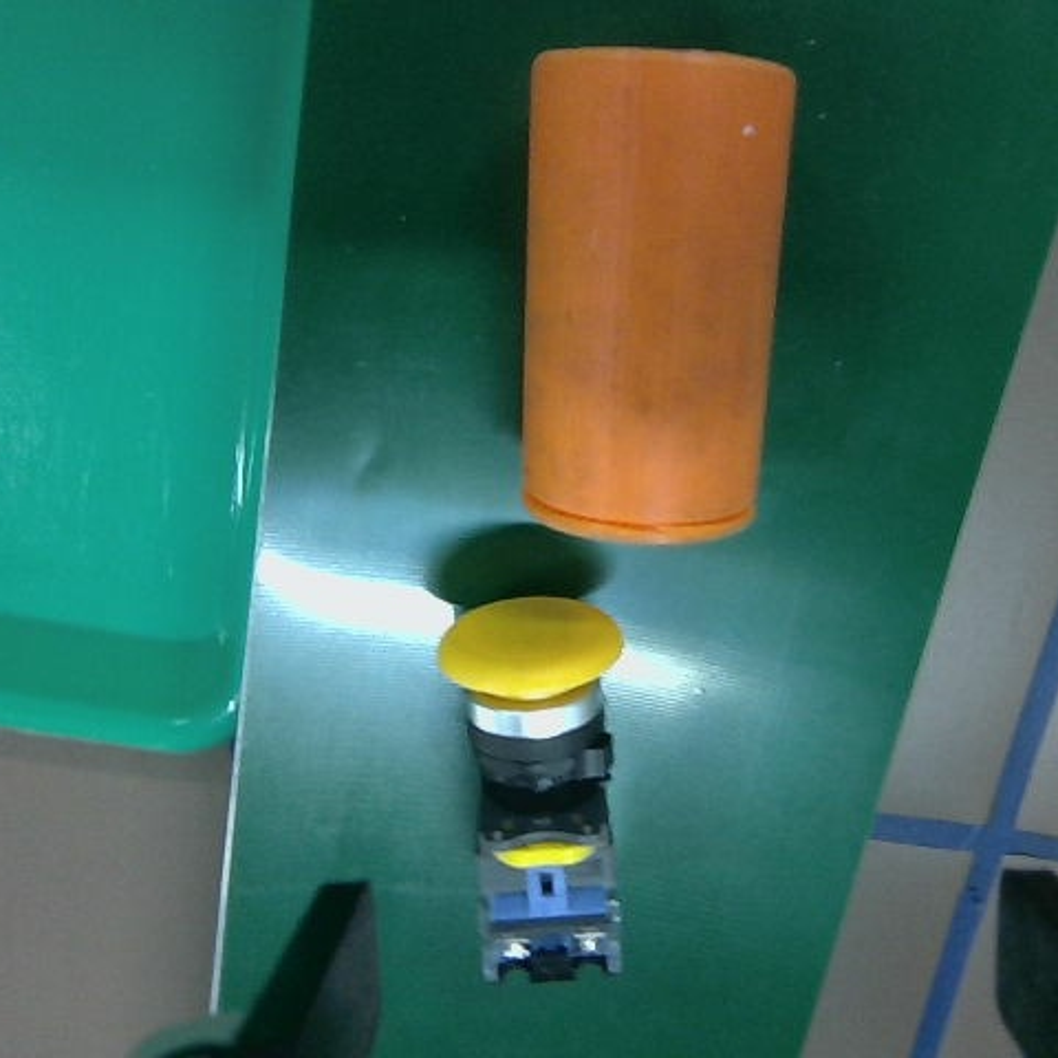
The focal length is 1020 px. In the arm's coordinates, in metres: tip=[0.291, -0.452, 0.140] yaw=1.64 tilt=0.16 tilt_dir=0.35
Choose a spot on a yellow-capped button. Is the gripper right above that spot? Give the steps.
Yellow-capped button: at (534, 649)
Spot straight below the gripper: (643, 704)
Offset right in the image ≈ -0.024 m
Offset up in the image ≈ 0.021 m
Image right, in the arm's axes = (cos(yaw), sin(yaw)) = (cos(1.64), sin(1.64)) = (-0.069, 0.998)
Image up, in the arm's axes = (-sin(yaw), cos(yaw)) = (-0.998, -0.069)
Move = offset right × image right + offset up × image up = -0.024 × (-0.069, 0.998) + 0.021 × (-0.998, -0.069) = (-0.019, -0.025) m
Goal = tip + move = (0.291, -0.452) + (-0.019, -0.025) = (0.272, -0.477) m
Length of the move = √((-0.019)² + (-0.025)²) = 0.031 m
Lined up (within 0.02 m)? 0.031 ≥ 0.02, so no
